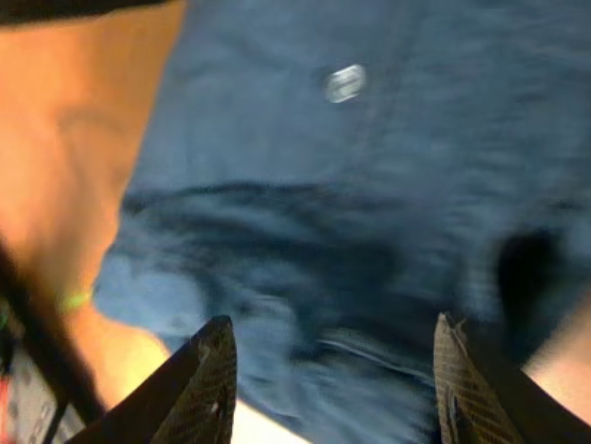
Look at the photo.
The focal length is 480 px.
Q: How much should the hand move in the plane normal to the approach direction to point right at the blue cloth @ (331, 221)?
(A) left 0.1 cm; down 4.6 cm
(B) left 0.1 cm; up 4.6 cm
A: A
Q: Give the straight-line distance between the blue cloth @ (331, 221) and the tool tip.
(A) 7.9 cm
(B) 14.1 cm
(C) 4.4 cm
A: B
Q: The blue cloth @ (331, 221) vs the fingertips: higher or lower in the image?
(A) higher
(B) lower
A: A
